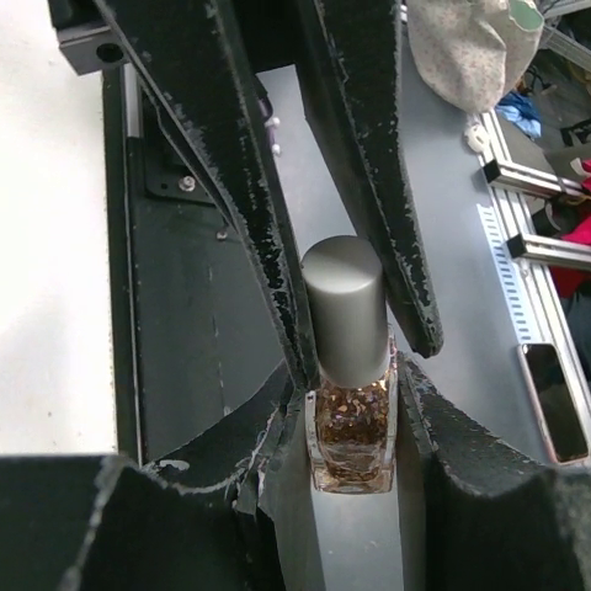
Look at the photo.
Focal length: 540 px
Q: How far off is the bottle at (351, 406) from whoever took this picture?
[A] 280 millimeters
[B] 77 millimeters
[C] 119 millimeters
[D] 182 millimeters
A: C
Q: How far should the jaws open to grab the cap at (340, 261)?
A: 15 millimeters
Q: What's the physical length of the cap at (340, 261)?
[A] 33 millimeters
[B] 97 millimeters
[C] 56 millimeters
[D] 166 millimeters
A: A
